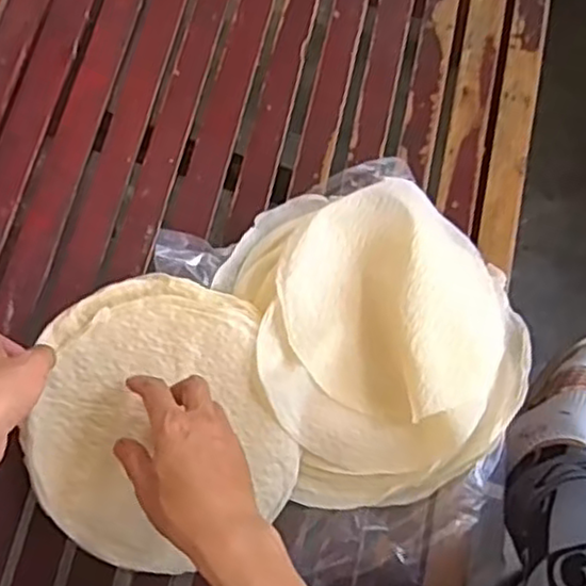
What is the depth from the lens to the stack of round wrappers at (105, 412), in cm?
55.4
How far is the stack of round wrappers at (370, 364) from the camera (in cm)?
55.6
